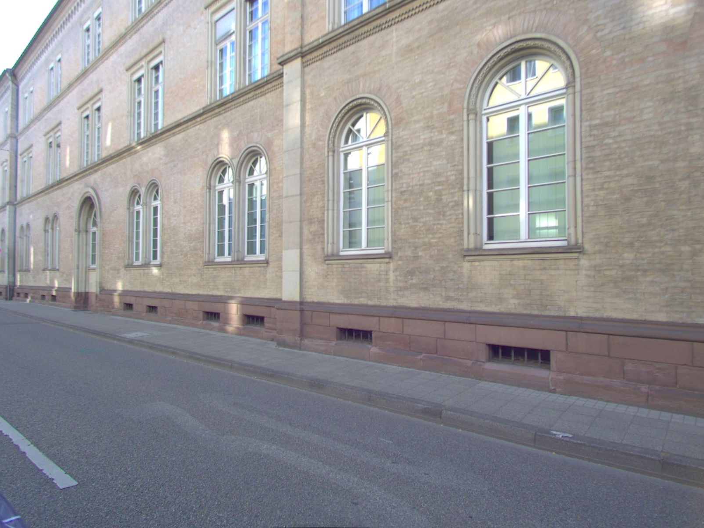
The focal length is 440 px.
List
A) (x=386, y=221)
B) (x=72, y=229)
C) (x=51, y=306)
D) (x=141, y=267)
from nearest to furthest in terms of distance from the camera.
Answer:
(x=386, y=221), (x=141, y=267), (x=72, y=229), (x=51, y=306)

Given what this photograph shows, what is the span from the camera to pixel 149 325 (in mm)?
12921

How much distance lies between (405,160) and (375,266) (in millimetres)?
1792

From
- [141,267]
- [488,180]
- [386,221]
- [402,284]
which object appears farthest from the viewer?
[141,267]

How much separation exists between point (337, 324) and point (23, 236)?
87.7 ft

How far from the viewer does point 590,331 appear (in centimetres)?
546

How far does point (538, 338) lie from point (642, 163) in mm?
2310

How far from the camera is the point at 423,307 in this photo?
22.8ft

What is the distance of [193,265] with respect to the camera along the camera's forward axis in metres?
12.2

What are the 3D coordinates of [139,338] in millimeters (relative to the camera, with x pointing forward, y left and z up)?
(10486, 5233, -1779)

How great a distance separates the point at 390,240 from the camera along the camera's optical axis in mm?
7470

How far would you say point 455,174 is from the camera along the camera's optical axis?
671cm

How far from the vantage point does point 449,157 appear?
6.79 meters

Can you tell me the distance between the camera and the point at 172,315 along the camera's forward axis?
12.7 meters

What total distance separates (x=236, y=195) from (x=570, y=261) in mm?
7829

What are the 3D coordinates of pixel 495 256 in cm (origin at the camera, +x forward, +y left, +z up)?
(628, -200, 10)

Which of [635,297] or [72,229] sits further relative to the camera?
[72,229]

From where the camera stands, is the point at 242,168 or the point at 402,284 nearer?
the point at 402,284

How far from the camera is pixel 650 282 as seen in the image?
5.16 metres

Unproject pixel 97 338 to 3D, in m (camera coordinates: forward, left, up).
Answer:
(11.23, 6.74, -1.92)

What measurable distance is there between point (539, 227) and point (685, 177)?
192 centimetres

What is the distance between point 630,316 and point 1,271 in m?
34.7

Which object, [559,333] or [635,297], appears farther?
[559,333]
